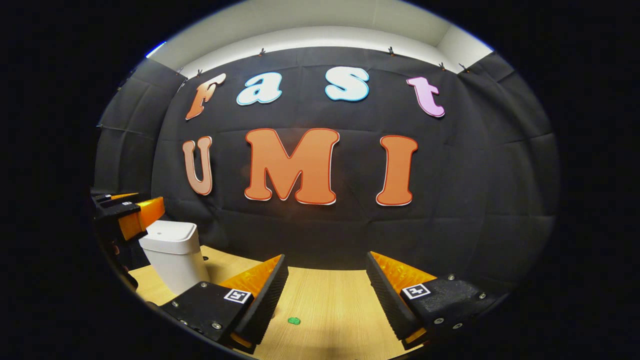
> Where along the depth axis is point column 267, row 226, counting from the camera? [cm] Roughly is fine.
Depth: 62 cm.
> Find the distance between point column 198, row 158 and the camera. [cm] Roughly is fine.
It's about 59 cm away.
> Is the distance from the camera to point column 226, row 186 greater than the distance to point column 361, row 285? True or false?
True
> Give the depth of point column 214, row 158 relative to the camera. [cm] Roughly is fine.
Roughly 60 cm.
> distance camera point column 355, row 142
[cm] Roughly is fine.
Estimated at 55 cm.
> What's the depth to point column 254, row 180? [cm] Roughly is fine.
I'd say 59 cm.
